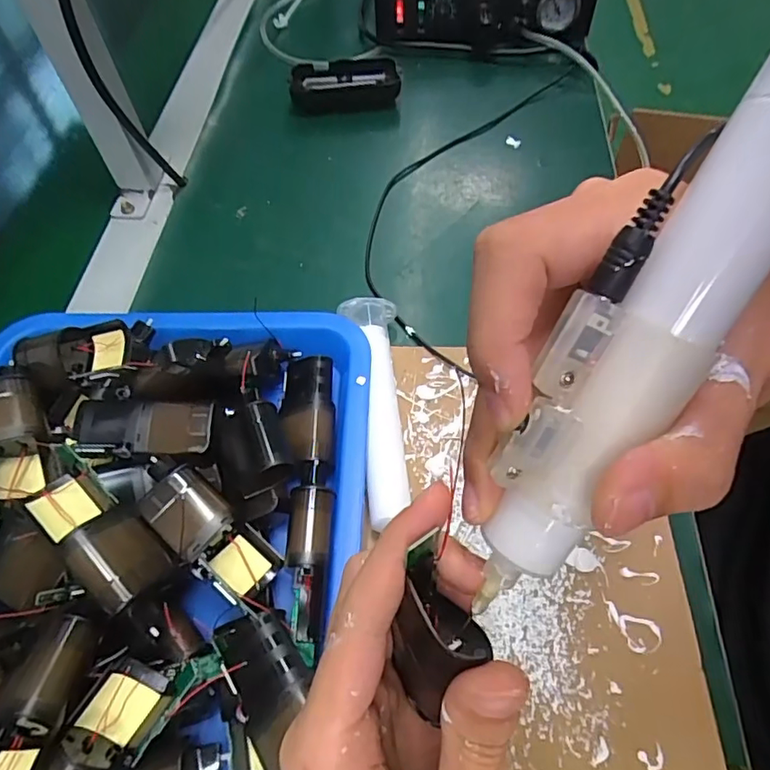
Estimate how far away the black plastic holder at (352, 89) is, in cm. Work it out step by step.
Opposite edges: (289, 91), (401, 81)
True size ≈ 11.4 cm
Apparent size = √((401 - 289)² + (91 - 81)²) = 112 px
Focal length ≈ 550 px
Depth = focal length · true size / apparent size = 550 · 11.4 / 112 = 56.0 cm
